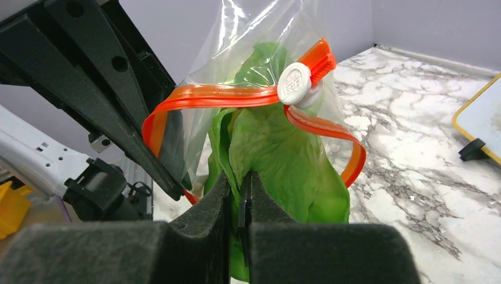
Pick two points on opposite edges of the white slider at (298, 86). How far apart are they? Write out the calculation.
Actual size ≈ 1.5 cm
Endpoints: (282, 103), (310, 75)
Size in pixels = √((310 - 282)² + (103 - 75)²) = 40 px
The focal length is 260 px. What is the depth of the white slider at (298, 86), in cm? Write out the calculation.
Depth = focal length · actual size / size in pixels = 260 · 1.5 / 40 = 9.8 cm
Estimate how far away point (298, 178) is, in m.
0.14
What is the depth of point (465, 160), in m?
0.36
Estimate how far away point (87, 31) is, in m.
0.13
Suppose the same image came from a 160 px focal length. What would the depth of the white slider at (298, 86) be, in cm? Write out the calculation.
Depth = focal length · actual size / size in pixels = 160 · 1.5 / 40 = 6.0 cm
